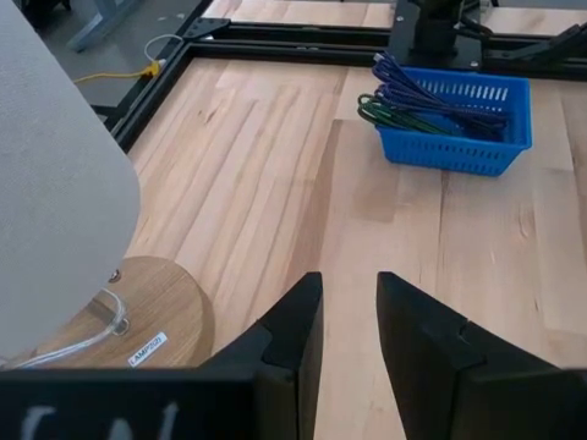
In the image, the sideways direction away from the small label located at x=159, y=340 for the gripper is right.
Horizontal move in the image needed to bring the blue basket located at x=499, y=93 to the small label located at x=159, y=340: left.
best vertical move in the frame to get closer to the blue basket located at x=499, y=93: up
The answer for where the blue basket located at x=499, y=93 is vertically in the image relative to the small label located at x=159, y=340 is up.
